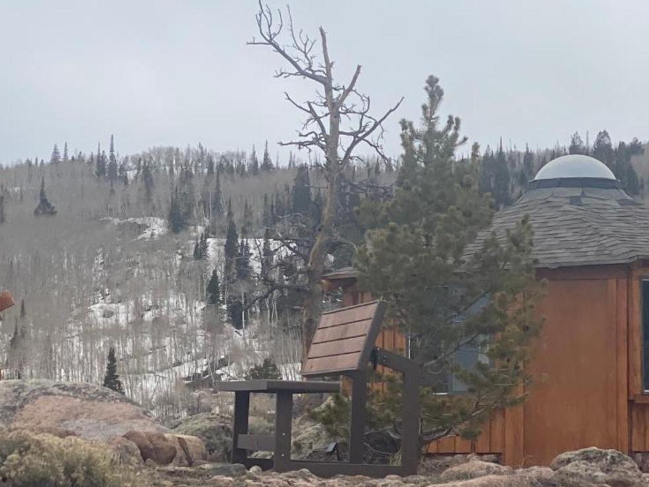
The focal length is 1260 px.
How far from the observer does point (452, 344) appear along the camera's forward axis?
13046 millimetres

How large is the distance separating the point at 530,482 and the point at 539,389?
25.7 ft

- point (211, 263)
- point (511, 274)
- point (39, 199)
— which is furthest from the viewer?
point (39, 199)

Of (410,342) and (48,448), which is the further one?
(410,342)

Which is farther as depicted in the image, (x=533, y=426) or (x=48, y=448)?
(x=533, y=426)

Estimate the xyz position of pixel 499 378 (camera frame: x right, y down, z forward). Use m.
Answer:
(1.77, 1.36, 12.72)

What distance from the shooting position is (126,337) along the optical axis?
57.8m

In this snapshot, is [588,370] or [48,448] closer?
[48,448]

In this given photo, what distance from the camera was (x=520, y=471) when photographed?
7448 mm

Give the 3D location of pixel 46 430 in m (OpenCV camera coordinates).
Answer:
(-1.88, 1.26, 8.72)

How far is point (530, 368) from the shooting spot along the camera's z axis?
48.0ft

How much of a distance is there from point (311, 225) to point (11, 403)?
53.8 feet

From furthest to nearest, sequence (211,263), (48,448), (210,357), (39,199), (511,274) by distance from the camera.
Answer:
(39,199)
(211,263)
(210,357)
(511,274)
(48,448)

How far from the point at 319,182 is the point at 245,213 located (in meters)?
7.37

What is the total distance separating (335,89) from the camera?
2354 cm

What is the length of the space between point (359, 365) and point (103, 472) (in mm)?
3464

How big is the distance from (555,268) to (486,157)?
4557 centimetres

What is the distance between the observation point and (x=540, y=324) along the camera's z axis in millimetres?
13161

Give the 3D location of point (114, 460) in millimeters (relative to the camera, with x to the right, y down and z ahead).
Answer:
(-976, 1012, 5997)

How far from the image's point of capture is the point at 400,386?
1279 cm

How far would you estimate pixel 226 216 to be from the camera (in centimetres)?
7351

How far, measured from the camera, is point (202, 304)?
6082cm

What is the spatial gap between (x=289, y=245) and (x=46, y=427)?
1411 cm
